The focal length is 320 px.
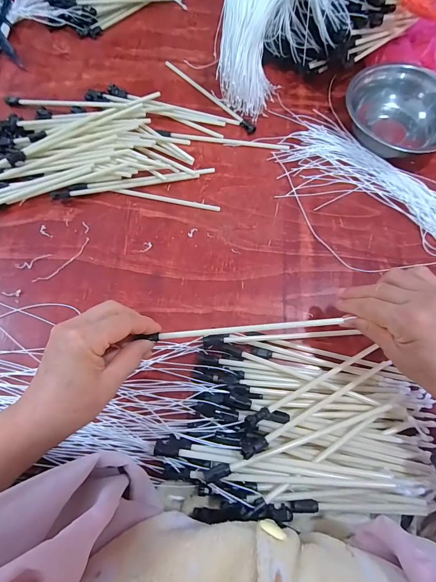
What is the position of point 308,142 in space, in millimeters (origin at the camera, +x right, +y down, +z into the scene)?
(133, -219, 470)

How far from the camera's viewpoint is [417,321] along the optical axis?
0.258 meters

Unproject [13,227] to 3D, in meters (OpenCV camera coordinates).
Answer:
(-0.274, -0.085, 0.422)

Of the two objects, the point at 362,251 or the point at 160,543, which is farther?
the point at 362,251

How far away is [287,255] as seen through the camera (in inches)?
16.40

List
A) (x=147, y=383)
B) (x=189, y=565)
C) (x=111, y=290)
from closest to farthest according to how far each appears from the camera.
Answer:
(x=189, y=565) < (x=147, y=383) < (x=111, y=290)

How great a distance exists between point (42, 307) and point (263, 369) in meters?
0.278

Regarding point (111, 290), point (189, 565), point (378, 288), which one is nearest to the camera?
point (189, 565)

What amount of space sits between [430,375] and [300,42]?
1.676ft

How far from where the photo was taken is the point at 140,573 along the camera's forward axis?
17.3 centimetres

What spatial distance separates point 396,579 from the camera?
0.638ft

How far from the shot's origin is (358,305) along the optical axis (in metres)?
0.308

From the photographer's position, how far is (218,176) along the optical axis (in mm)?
458

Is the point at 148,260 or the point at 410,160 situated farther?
the point at 410,160

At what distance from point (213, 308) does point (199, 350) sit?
0.056m

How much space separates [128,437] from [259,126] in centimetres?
46.7

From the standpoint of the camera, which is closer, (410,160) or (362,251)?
(362,251)

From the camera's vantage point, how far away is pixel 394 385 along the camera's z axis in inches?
13.93

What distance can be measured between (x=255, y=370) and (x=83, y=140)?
378 mm

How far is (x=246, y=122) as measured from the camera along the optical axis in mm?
480

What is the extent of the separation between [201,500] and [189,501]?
1.2 centimetres

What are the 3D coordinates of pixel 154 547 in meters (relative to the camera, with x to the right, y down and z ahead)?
(-0.039, 0.158, 0.193)

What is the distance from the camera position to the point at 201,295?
0.394 meters
